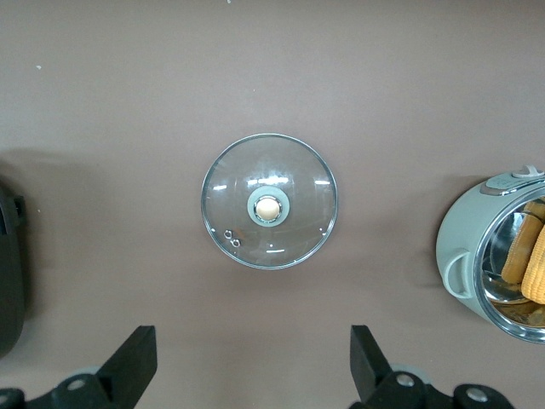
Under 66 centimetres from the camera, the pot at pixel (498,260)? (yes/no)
Yes
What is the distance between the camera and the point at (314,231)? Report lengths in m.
0.588 metres
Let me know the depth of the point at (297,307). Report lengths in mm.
611 millimetres
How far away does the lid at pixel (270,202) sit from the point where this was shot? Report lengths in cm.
54.4 centimetres
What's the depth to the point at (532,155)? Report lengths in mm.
563 millimetres
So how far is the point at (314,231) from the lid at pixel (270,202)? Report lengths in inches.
4.0 inches
